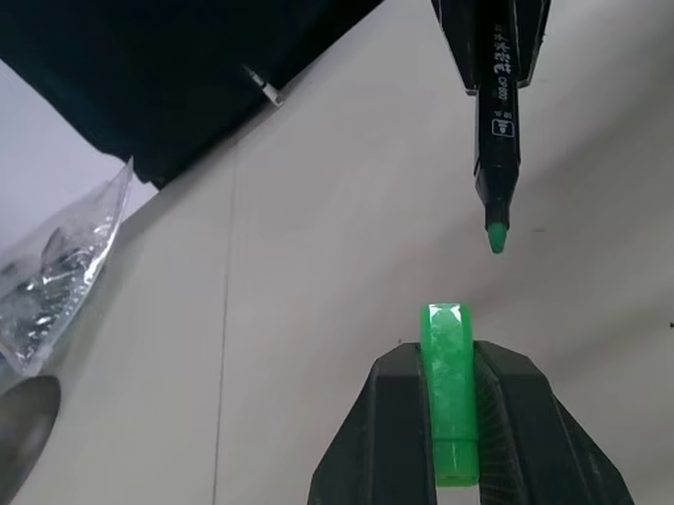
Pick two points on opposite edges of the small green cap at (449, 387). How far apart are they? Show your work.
Actual span ≈ 3.3 cm
Endpoints: (443, 304), (456, 485)
Span in the image = √((456 - 443)² + (485 - 304)²) = 181 px
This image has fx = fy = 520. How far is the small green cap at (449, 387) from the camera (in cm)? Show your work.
Distance = focal length × actual span / span in the image = 520 × 3.3 / 181 = 9.5 cm
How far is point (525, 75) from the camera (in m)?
0.139
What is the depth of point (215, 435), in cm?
29.4
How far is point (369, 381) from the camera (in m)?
0.081
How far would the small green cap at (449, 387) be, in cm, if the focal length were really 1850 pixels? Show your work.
Distance = focal length × actual span / span in the image = 1850 × 3.3 / 181 = 33.7 cm
